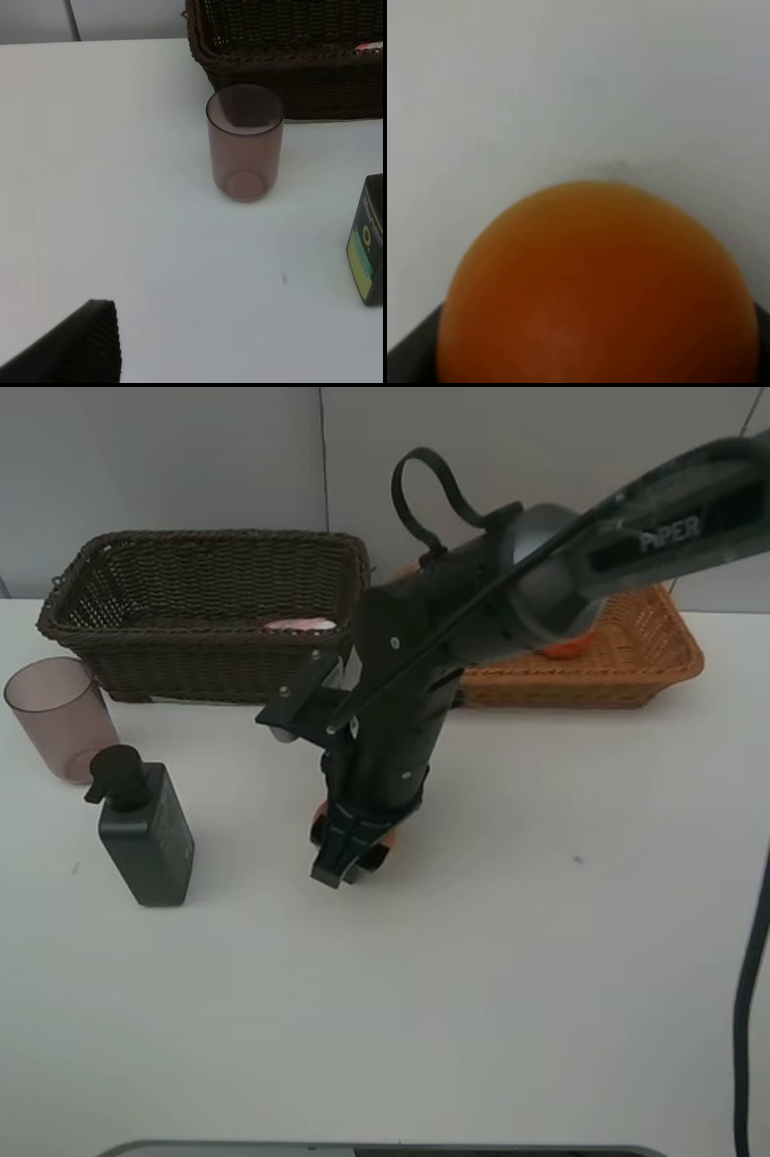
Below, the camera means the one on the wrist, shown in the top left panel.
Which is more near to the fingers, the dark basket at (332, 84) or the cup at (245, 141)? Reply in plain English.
Out of the dark basket at (332, 84) and the cup at (245, 141), the TCP is closer to the cup.
